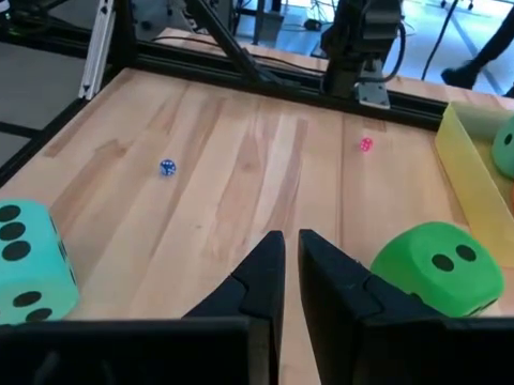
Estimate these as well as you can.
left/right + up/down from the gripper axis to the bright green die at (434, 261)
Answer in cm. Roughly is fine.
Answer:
Right 13 centimeters and down 10 centimeters.
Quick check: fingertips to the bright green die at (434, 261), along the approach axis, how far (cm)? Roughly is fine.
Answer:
Approx. 15 centimeters.
